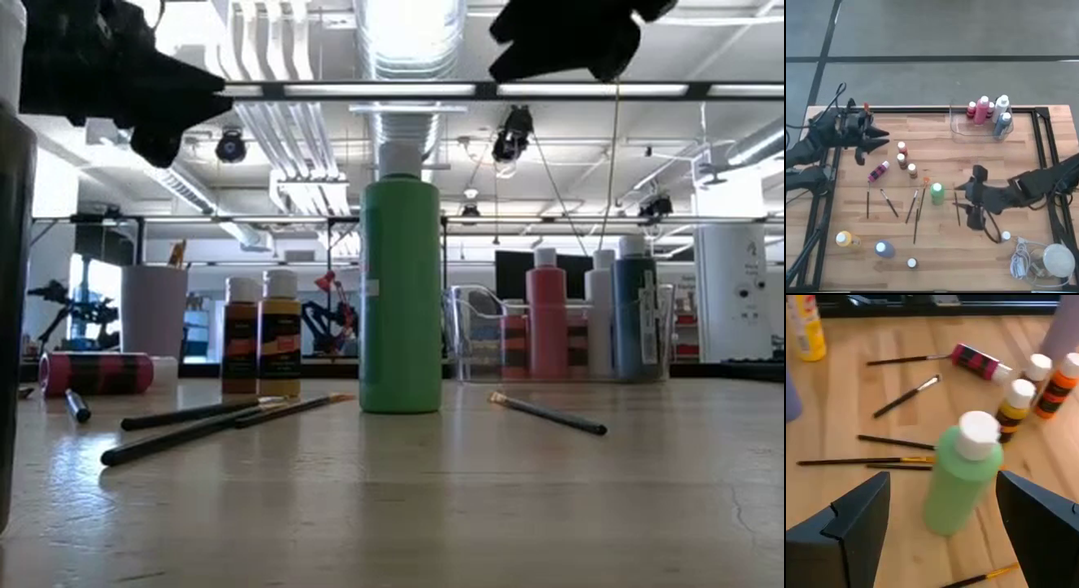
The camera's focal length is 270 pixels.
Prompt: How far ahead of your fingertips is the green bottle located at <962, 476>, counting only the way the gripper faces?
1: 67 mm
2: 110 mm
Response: 1

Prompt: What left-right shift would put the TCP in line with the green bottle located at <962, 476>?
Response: 15 mm to the right

